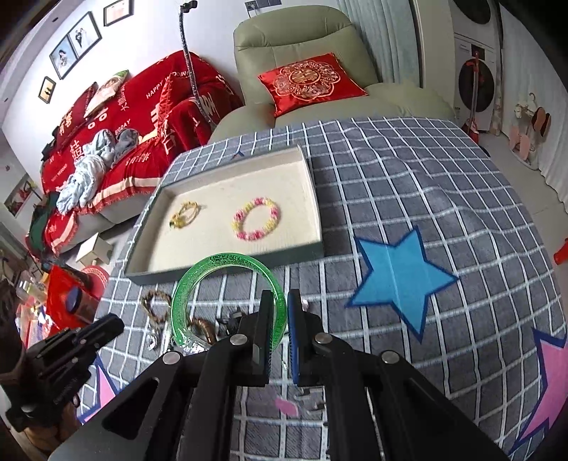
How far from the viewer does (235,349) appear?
6.9 centimetres

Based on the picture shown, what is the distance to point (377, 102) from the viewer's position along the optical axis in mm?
647

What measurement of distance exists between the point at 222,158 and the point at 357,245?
1.196 ft

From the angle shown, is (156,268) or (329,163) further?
(329,163)

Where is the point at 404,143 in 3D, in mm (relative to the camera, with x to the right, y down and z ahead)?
(240, -189, 335)

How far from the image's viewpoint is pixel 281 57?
0.87 meters

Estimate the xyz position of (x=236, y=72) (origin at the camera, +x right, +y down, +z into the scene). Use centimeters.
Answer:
(-30.9, -125.8, 123.2)

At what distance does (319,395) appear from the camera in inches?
6.25

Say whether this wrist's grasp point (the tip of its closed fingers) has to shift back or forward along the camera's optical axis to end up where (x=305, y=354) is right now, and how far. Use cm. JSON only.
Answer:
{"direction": "back", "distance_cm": 6.1}

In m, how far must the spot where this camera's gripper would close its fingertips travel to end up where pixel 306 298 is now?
0.10

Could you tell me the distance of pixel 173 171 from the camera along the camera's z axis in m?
0.49

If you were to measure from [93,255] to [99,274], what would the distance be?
0.82 m

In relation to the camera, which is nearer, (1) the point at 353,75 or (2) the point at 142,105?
(1) the point at 353,75

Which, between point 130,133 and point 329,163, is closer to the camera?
point 329,163

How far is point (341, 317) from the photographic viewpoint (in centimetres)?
19.8

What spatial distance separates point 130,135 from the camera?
3.896 feet

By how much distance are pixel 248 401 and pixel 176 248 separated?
24.3 centimetres

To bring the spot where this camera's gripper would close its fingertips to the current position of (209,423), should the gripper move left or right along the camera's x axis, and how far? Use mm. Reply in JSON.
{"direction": "left", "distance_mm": 18}

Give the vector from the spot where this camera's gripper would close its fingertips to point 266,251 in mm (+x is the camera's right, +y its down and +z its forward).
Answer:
(-14, -26, 97)

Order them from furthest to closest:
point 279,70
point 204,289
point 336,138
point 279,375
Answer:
point 279,70, point 336,138, point 204,289, point 279,375

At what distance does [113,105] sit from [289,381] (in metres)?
2.00

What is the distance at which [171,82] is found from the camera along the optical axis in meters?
0.78

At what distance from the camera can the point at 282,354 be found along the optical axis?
0.629 ft

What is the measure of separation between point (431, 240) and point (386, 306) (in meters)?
0.10

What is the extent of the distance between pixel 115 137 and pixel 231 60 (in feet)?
3.58

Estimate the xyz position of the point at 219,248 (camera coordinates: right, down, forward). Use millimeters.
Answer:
(-80, 8, 289)

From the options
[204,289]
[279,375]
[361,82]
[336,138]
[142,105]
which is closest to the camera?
[279,375]
